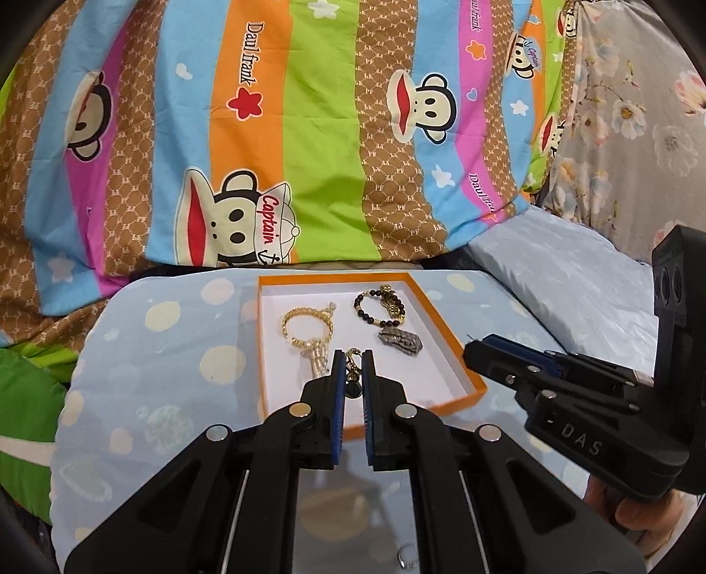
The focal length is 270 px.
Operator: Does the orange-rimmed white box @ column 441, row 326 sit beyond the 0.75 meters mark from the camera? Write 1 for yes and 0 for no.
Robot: 0
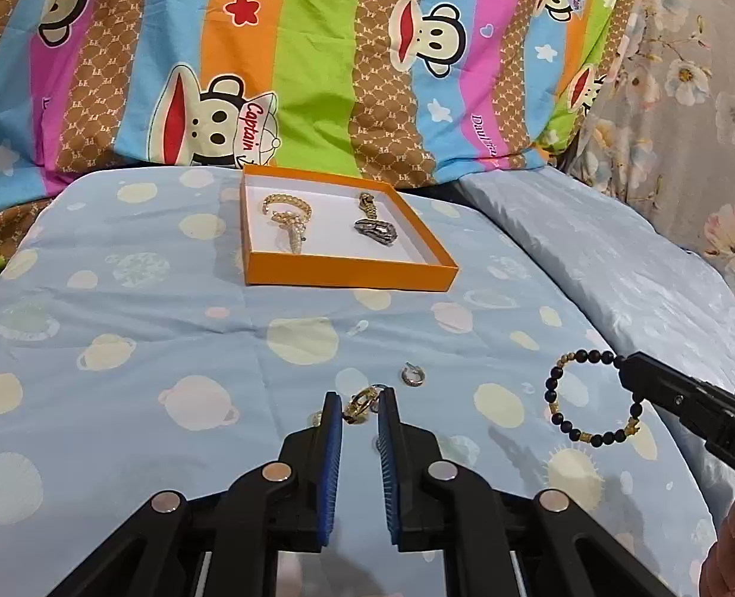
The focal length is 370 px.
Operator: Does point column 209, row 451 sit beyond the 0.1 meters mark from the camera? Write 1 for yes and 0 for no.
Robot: 1
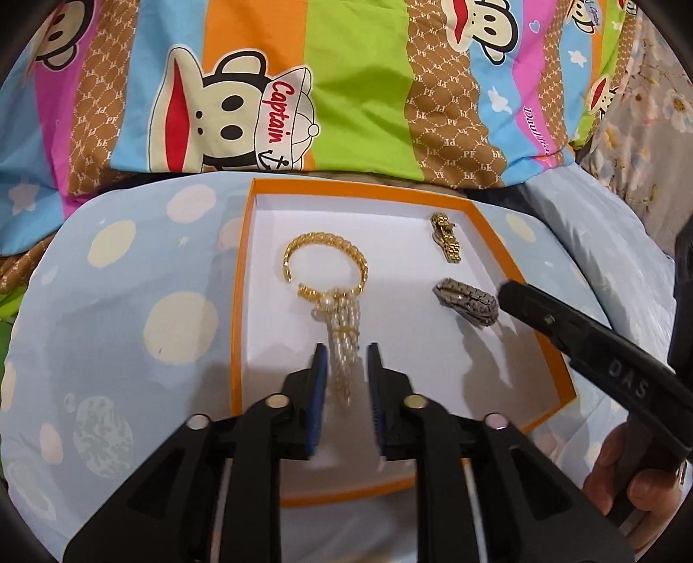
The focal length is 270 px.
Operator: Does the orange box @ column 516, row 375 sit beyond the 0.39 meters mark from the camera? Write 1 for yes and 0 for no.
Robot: 0
